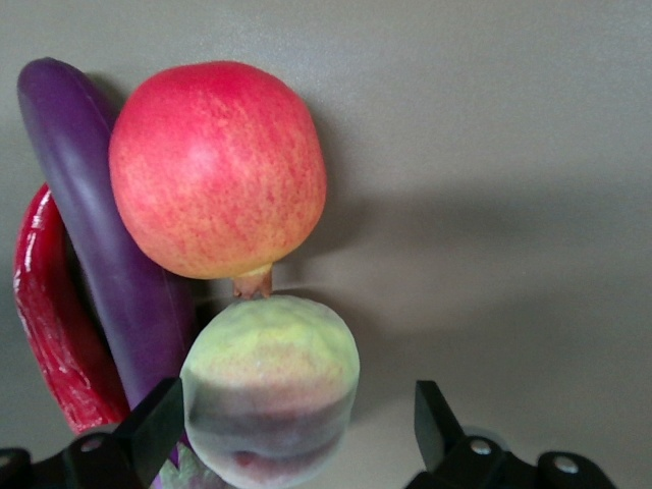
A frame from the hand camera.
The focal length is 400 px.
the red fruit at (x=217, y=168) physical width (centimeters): 7
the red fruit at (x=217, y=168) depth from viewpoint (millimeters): 112
